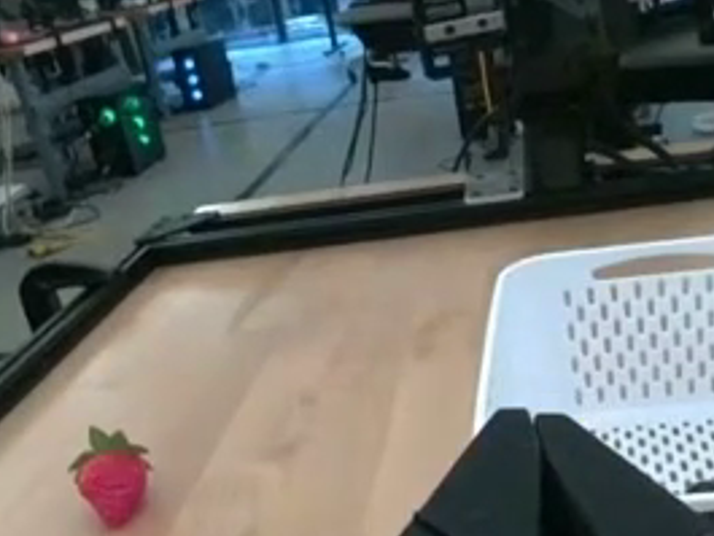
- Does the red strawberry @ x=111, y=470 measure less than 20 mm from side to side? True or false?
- False.
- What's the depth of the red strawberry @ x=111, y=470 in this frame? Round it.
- About 40 cm.
